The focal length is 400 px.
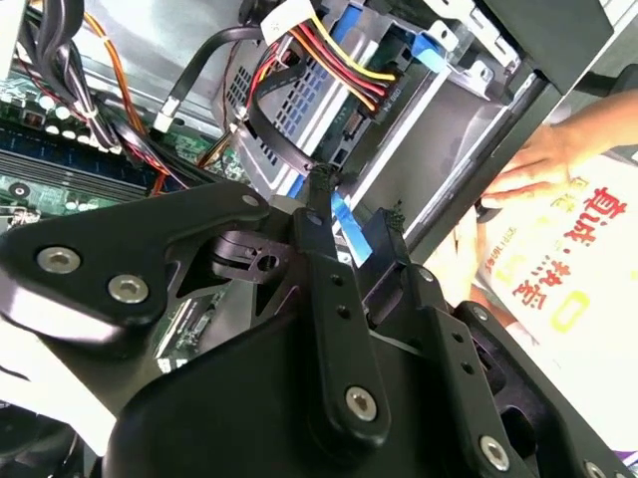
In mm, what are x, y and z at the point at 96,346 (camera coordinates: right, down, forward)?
(-35, 17, 63)

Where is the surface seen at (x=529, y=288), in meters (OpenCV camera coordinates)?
(0.361, 0.087, 0.667)

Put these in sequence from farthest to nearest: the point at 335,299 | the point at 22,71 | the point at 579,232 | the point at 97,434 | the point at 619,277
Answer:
the point at 579,232
the point at 619,277
the point at 22,71
the point at 335,299
the point at 97,434

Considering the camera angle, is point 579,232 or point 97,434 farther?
point 579,232

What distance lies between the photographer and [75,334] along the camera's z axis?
6.1 cm

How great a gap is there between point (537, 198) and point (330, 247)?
42.4 centimetres

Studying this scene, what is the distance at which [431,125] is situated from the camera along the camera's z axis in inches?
10.16

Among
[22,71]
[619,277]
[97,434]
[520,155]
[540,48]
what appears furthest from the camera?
[619,277]

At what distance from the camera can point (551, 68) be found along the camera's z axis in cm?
18.9

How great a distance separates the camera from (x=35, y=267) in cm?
6.1

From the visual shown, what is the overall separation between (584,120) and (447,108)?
0.390 m

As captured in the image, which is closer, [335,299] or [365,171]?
[335,299]

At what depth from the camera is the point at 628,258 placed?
573 mm

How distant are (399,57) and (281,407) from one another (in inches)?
6.26

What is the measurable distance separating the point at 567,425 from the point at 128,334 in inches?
3.54

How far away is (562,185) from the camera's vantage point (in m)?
0.446

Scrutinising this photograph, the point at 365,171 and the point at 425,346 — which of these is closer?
the point at 425,346

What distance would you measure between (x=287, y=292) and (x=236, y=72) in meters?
0.221

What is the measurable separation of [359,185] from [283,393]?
0.158m

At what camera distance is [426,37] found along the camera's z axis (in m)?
0.172

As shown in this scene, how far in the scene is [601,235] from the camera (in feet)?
1.993

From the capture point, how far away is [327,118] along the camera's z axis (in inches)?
7.34

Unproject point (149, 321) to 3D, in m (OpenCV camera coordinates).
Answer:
(-0.027, 0.014, 0.064)
